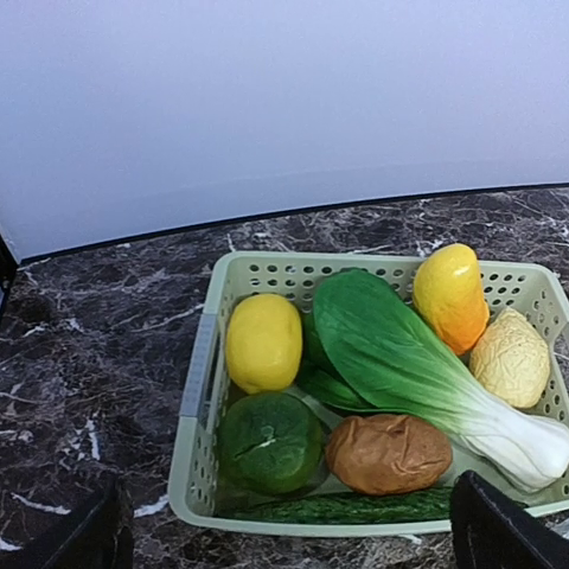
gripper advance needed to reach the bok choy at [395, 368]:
16.4 centimetres
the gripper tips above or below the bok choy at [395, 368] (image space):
below
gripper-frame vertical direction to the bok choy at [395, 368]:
down
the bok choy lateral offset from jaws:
7.4 centimetres to the right
